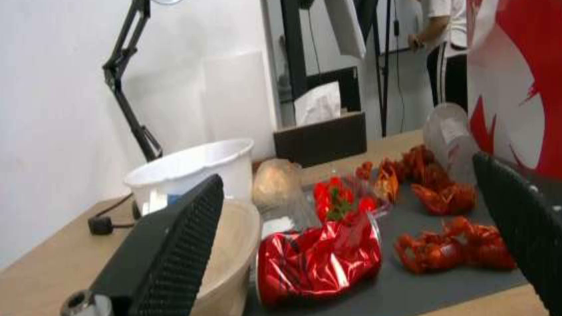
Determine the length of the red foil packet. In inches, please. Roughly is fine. 5 inches
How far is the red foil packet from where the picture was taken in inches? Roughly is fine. 13 inches
